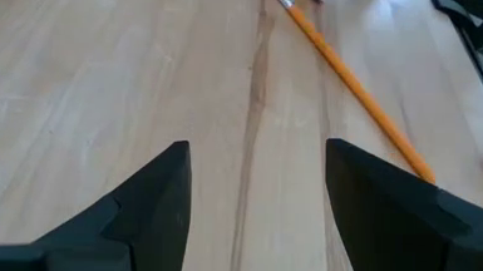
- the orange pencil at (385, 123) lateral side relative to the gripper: Right.
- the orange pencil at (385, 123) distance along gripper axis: 15 cm.
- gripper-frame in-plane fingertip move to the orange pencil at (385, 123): Right: 10 cm; down: 6 cm.
